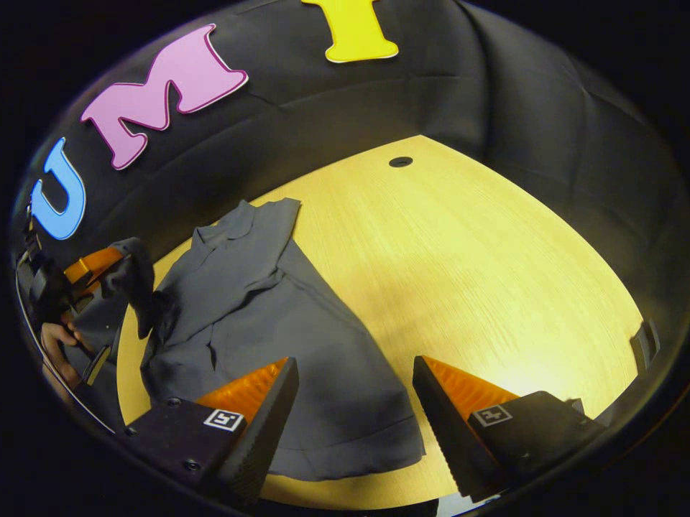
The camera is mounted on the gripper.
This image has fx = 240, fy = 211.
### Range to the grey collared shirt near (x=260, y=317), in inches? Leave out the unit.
12.2

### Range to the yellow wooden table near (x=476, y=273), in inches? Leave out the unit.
9.8

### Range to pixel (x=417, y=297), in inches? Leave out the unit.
10.1

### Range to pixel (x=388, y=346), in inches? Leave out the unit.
9.1

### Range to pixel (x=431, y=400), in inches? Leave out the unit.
3.7

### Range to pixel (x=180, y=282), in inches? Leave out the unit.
18.2

